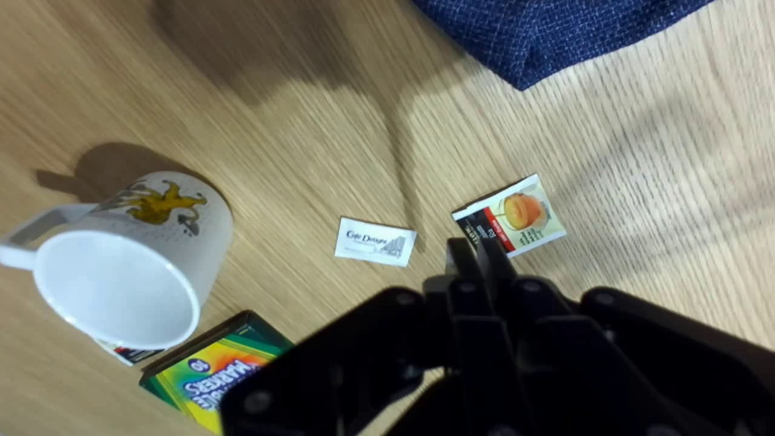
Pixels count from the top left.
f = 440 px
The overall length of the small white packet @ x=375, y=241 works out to 5.8 centimeters.
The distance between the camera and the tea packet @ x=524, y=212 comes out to 30.9 centimeters.
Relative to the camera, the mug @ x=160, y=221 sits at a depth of 26.0 centimeters.
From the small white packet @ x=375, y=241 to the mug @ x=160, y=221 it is 14.3 centimeters.
